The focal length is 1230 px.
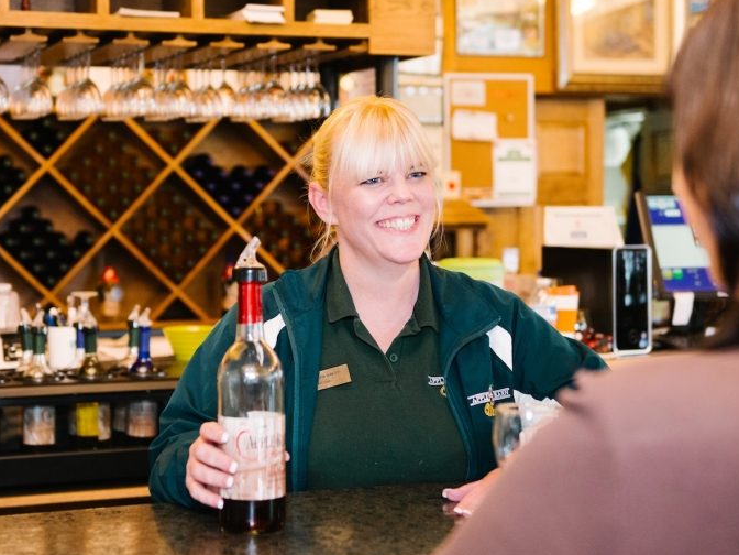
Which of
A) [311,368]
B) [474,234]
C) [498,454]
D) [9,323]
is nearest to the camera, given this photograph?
[498,454]

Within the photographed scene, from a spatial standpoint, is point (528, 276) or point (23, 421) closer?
point (23, 421)

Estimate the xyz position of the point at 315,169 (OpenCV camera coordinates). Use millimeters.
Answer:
(-117, -233, 2646)

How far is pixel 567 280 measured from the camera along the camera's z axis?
5189 mm

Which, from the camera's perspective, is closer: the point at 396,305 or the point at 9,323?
the point at 396,305

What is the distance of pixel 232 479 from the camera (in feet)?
5.57

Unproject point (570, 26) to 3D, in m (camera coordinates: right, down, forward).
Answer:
(1.15, -1.44, 7.13)

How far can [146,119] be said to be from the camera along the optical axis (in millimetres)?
4845

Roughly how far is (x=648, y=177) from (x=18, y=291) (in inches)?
171

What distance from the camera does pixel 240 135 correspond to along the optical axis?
5.81 meters

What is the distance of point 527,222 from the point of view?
24.0 feet

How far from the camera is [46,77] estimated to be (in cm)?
540

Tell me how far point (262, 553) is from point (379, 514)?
273 mm

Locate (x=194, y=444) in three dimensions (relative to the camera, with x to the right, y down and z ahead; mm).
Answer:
(-253, 240, 1771)

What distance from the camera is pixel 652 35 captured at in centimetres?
735

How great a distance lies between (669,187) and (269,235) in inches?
71.9

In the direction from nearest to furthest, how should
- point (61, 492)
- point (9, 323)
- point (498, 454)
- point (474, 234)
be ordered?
point (498, 454), point (61, 492), point (9, 323), point (474, 234)

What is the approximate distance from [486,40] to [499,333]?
4.97 metres

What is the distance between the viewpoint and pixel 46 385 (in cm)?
395

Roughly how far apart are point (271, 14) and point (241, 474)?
2979 mm

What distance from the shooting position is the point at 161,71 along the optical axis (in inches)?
182

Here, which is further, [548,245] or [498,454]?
[548,245]

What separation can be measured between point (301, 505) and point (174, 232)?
12.7ft
